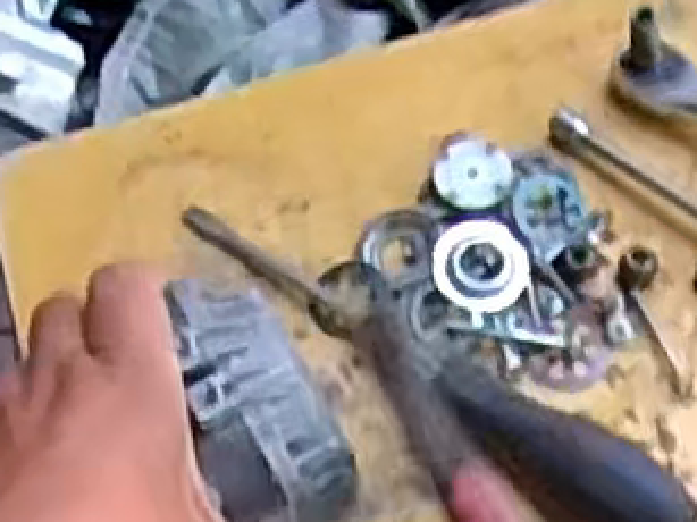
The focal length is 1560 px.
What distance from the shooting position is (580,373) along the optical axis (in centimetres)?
54.1

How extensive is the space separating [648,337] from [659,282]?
2.4 centimetres

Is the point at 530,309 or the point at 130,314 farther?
the point at 530,309

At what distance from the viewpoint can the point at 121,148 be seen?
23.91 inches

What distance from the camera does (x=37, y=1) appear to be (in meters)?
1.12

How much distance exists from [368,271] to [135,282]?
120 millimetres

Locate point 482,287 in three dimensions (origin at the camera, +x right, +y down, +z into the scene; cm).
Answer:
(4.8, 0.9, 55.5)

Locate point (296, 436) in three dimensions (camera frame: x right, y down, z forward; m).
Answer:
(-0.015, 0.052, 0.457)

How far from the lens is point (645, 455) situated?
1.676ft

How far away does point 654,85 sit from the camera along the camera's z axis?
0.58 meters

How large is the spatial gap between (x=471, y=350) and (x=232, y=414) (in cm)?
12.1

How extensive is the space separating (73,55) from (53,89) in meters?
0.03

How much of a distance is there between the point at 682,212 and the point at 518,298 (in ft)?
0.23

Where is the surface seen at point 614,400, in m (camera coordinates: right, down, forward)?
(0.092, 0.048, 0.534)

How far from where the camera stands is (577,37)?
61.3 cm

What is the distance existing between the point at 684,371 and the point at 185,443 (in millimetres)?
188

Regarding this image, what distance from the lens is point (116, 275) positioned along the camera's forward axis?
18.42 inches

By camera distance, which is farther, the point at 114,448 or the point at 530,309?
the point at 530,309

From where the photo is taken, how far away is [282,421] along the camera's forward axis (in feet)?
1.50

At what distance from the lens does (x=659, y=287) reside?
555mm
